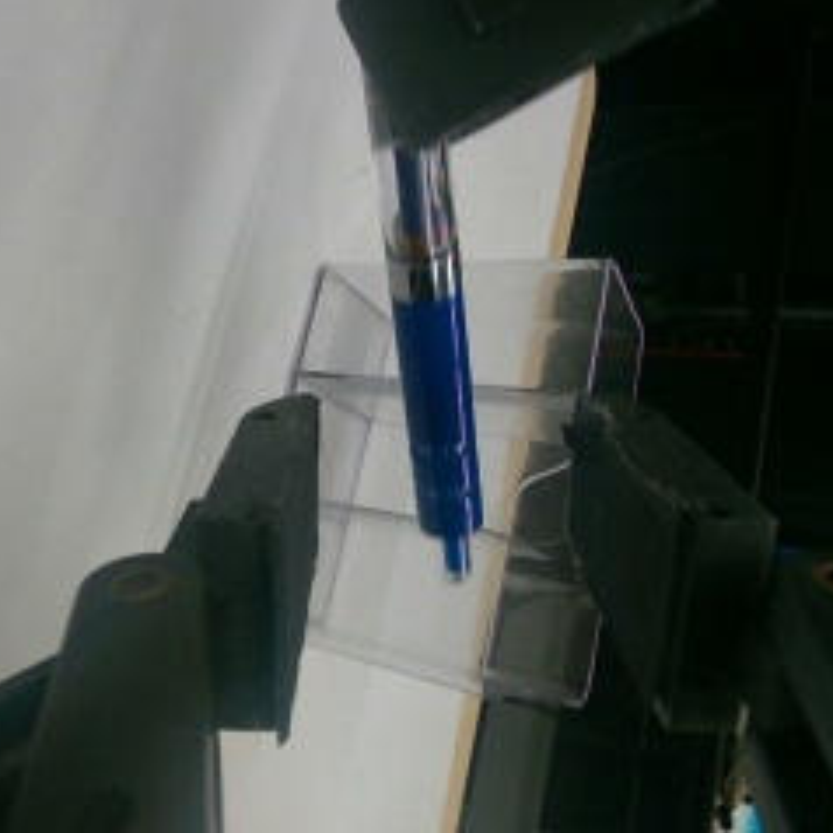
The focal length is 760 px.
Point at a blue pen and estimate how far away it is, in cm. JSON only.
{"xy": [421, 246], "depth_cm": 11.2}
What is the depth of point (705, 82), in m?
1.50
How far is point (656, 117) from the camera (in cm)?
157.7
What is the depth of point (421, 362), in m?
0.12
